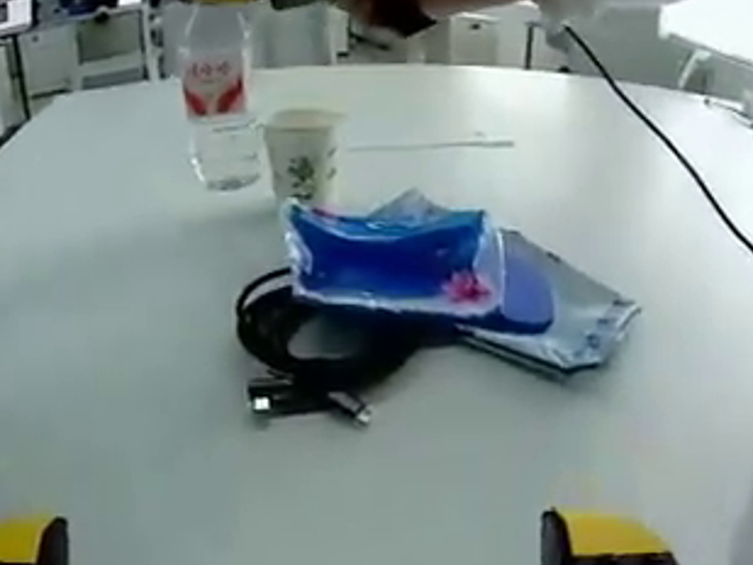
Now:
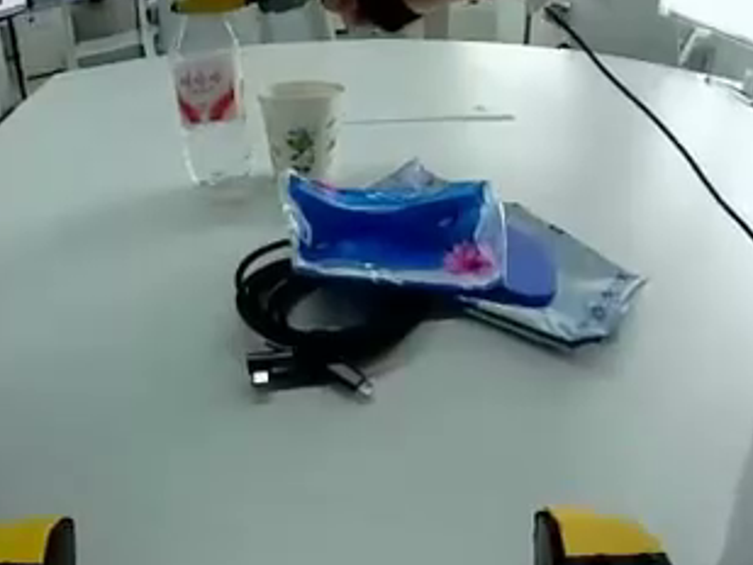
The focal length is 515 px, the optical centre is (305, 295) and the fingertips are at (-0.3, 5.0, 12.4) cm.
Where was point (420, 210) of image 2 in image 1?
[419, 239]
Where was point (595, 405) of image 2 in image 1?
[590, 431]
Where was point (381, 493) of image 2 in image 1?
[378, 518]
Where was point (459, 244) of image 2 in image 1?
[458, 273]
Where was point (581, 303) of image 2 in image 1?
[577, 331]
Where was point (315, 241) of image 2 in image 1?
[316, 269]
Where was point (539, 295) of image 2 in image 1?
[536, 323]
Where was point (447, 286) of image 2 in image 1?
[444, 314]
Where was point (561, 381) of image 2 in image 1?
[557, 407]
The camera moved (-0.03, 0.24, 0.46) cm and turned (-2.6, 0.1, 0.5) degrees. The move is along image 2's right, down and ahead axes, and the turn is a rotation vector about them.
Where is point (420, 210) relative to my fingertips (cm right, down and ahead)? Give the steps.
Same point in image 1: (419, 239)
Lens distortion: small
Without the rotation = (419, 239) rotated by (2.6, -0.1, -0.5) degrees = (418, 214)
Shift in y = 214 − 210 = 4 px, too small to triangulate
Estimated depth ≈ 31.1 cm
Right of the camera ≈ 7.2 cm
Down from the camera ≈ -5.3 cm
From the fingertips = (right, down, depth) − fingertips = (7.2, -5.3, 31.1) − (-0.3, 5.0, 12.4) = (7.5, -10.3, 18.7) cm
If I closed now, would that point be between the fingertips? no
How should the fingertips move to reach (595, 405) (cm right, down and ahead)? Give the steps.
Same point in image 1: (590, 431)
Lens distortion: too large to triangulate
Estimated depth ≈ 23.7 cm
Right of the camera ≈ 15.4 cm
Down from the camera ≈ 5.8 cm
From the fingertips = (right, down, depth) − fingertips = (15.4, 5.8, 23.7) − (-0.3, 5.0, 12.4) = (15.7, 0.8, 11.3) cm
If I closed now, would that point be between the fingertips? no
